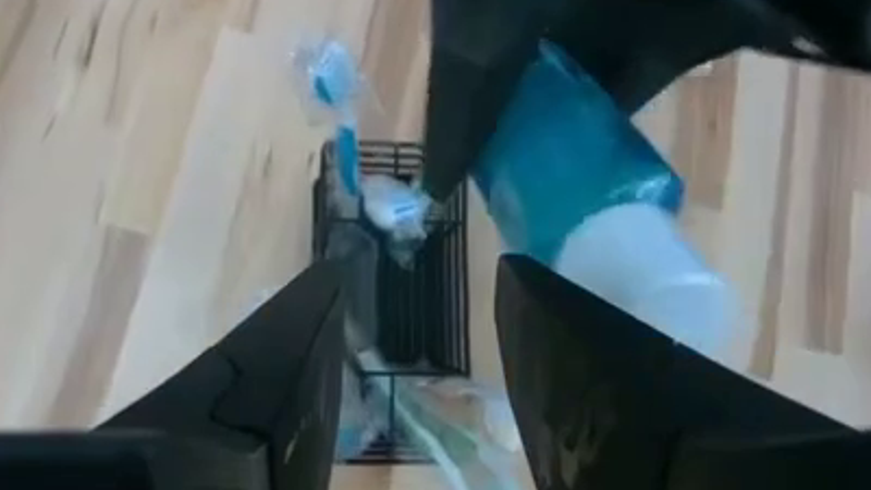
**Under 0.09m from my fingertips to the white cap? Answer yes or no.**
Yes.

